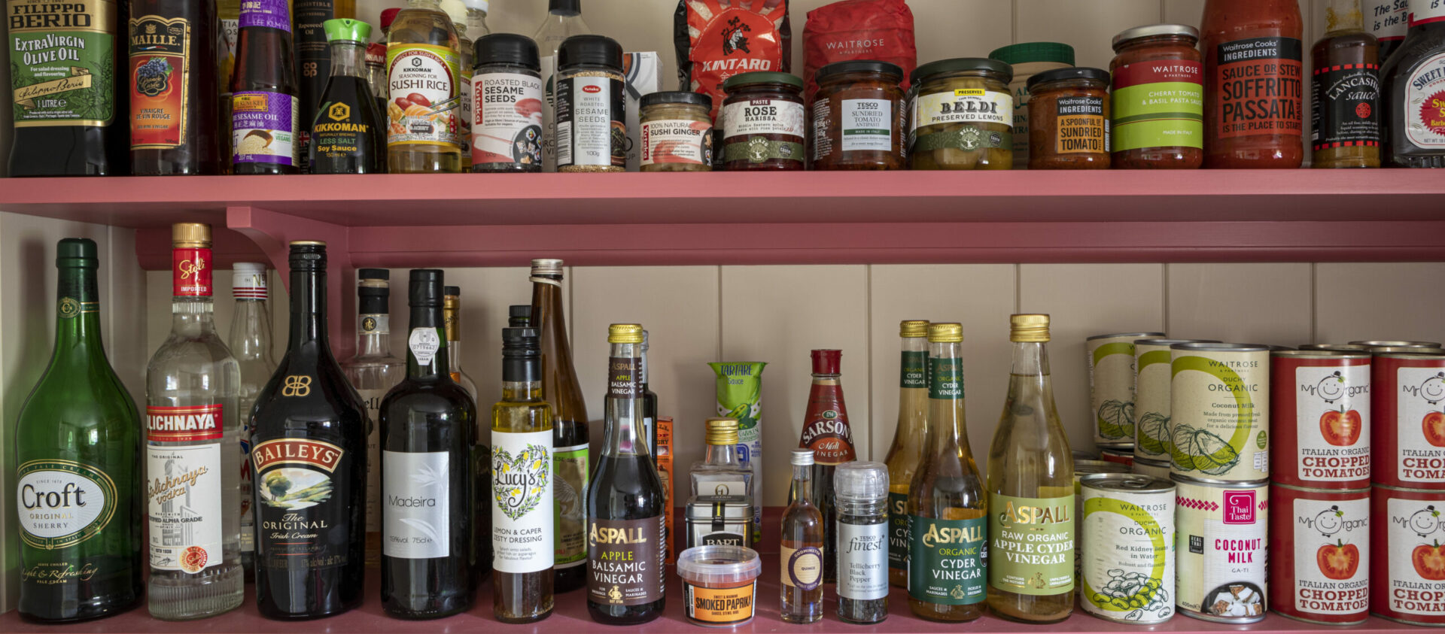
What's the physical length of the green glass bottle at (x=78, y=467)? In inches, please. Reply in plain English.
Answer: Approximately 12.2 in.
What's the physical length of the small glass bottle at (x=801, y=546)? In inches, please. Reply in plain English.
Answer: Approximately 5.4 in.
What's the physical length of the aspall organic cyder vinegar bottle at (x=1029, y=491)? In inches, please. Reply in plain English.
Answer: Approximately 9.7 in.
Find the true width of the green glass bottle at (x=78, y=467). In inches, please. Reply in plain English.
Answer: 3.9 in or so.
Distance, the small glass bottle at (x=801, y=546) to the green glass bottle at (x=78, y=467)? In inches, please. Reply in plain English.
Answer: About 23.0 in apart.
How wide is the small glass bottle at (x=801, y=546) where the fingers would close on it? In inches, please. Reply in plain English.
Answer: Around 1.3 in, I'd say.
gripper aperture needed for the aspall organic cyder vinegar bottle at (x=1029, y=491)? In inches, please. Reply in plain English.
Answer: The aspall organic cyder vinegar bottle at (x=1029, y=491): about 2.7 in.
